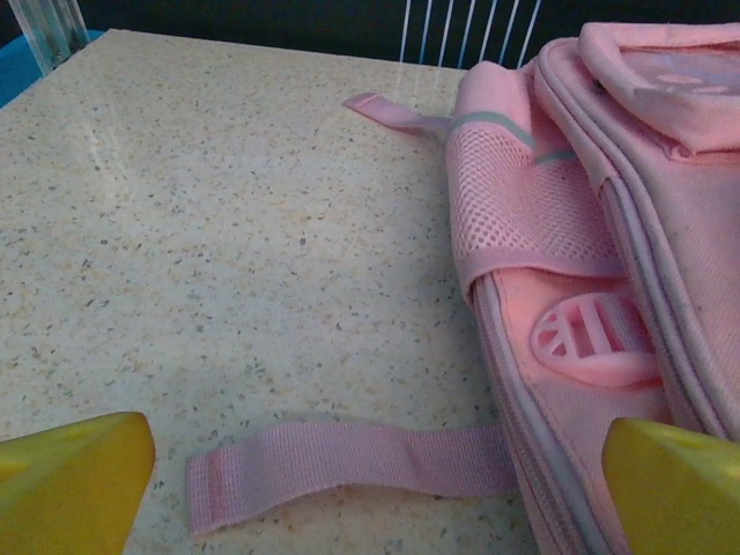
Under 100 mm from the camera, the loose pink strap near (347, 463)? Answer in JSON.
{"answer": false}

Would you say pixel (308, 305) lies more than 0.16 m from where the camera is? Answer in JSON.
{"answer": true}

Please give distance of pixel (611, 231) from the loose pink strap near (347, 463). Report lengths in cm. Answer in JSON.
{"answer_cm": 12.5}

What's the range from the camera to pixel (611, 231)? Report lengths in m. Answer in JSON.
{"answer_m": 0.159}

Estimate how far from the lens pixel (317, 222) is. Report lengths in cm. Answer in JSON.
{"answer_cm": 24.7}

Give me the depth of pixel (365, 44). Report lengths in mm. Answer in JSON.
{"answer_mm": 415}

